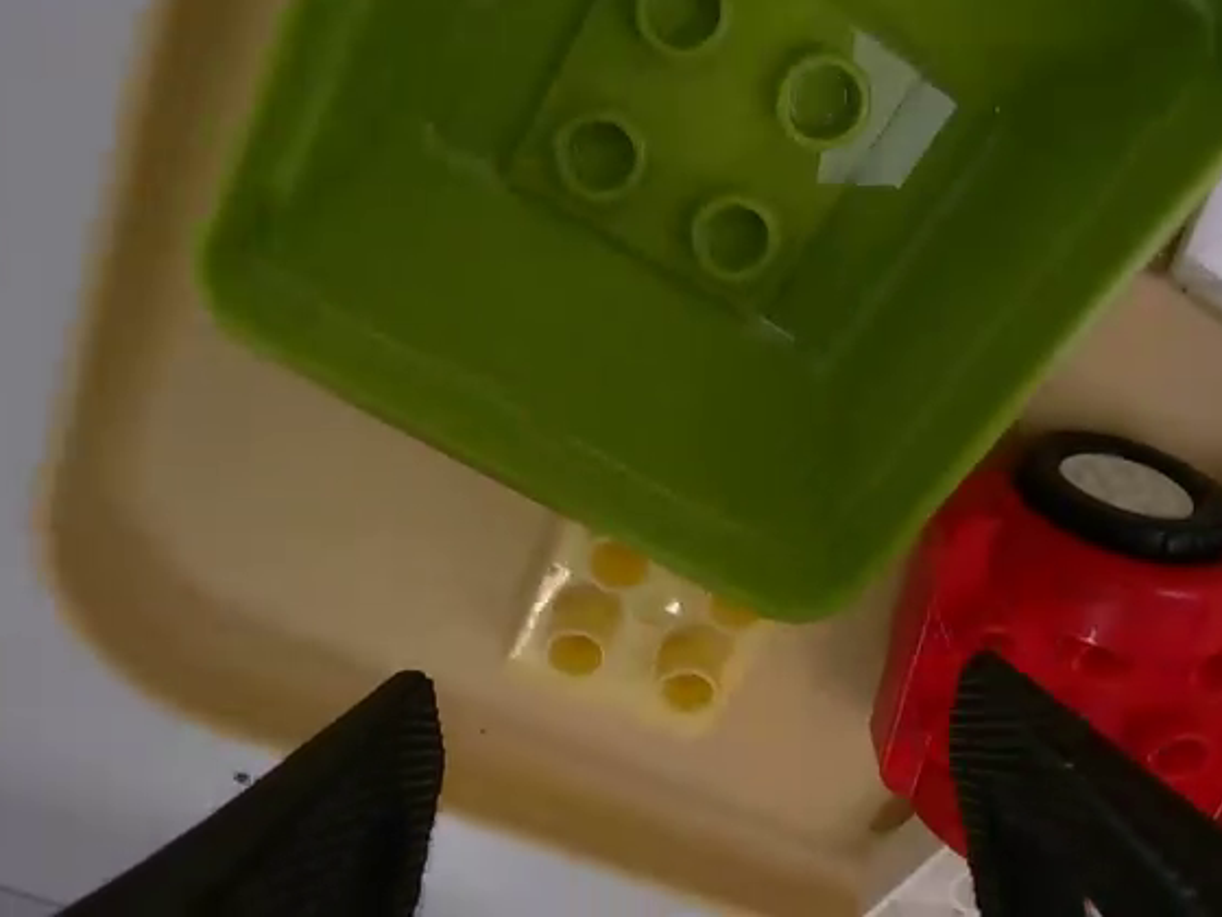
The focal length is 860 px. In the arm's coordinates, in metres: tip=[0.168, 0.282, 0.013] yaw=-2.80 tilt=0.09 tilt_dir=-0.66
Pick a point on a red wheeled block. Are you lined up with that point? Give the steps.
Red wheeled block: pixel (1129, 634)
Spot straight below the gripper: (706, 506)
Gap right in the image: about 0.058 m
Gap up in the image: about -0.005 m
Image right, in the arm's axes = (cos(yaw), sin(yaw)) = (cos(-2.80), sin(-2.80)) = (-0.942, -0.335)
Image up, in the arm's axes = (-sin(yaw), cos(yaw)) = (0.335, -0.942)
Move = gap right * image right + gap up * image up = 0.058 * (-0.942, -0.335) + (-0.005) * (0.335, -0.942) = (-0.056, -0.015) m
Goal = tip + move = (0.168, 0.282) + (-0.056, -0.015) = (0.112, 0.267) m
Distance to move = sqrt((-0.056)^2 + (-0.015)^2) = 0.058 m
Lined up (within 0.02 m)? 0.058 >= 0.02, so no
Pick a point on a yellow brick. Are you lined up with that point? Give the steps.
Yellow brick: pixel (631, 634)
Spot straight below the gripper: (706, 506)
Gap right in the image: about -0.012 m
Gap up in the image: about -0.018 m
Image right, in the arm's axes = (cos(yaw), sin(yaw)) = (cos(-2.80), sin(-2.80)) = (-0.942, -0.335)
Image up, in the arm's axes = (-sin(yaw), cos(yaw)) = (0.335, -0.942)
Move = gap right * image right + gap up * image up = -0.012 * (-0.942, -0.335) + (-0.018) * (0.335, -0.942) = (0.005, 0.021) m
Goal = tip + move = (0.168, 0.282) + (0.005, 0.021) = (0.173, 0.303) m
Distance to move = sqrt(0.005^2 + 0.021^2) = 0.022 m
Lined up (within 0.02 m)? 0.022 >= 0.02, so no
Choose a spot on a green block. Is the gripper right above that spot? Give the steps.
Green block: pixel (692, 197)
Spot straight below the gripper: (706, 506)
Gap right in the image: about -0.001 m
Gap up in the image: about 0.052 m
Image right, in the arm's axes = (cos(yaw), sin(yaw)) = (cos(-2.80), sin(-2.80)) = (-0.942, -0.335)
Image up, in the arm's axes = (-sin(yaw), cos(yaw)) = (0.335, -0.942)
Move = gap right * image right + gap up * image up = -0.001 * (-0.942, -0.335) + 0.052 * (0.335, -0.942) = (0.018, -0.049) m
Goal = tip + move = (0.168, 0.282) + (0.018, -0.049) = (0.186, 0.233) m
Distance to move = sqrt(0.018^2 + (-0.049)^2) = 0.052 m
Lined up (within 0.02 m)? 0.052 >= 0.02, so no
